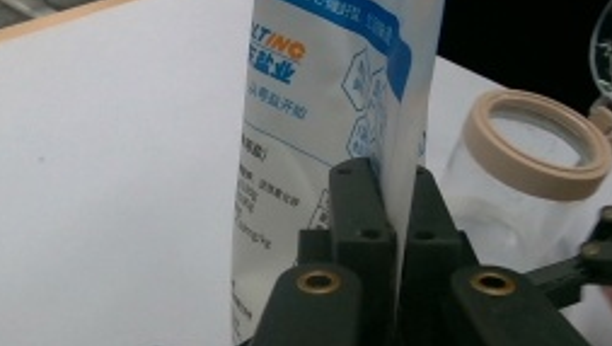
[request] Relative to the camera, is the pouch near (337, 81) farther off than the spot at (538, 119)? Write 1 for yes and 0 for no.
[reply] 0
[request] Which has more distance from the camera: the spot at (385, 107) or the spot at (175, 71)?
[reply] spot at (175, 71)
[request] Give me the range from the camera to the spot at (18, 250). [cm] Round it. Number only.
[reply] 28
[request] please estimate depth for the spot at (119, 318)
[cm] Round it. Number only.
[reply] 26
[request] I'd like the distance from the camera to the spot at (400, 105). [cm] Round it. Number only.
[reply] 9
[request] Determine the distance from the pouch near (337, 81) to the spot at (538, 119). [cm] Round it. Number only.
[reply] 21
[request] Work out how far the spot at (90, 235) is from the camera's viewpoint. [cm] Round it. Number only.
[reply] 29
